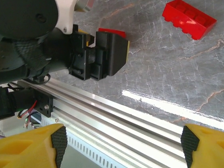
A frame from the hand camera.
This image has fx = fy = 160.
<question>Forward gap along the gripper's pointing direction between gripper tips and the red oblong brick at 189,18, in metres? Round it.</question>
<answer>The red oblong brick at 189,18 is 0.14 metres ahead.</answer>
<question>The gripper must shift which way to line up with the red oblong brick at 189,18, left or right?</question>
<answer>My answer: right.</answer>
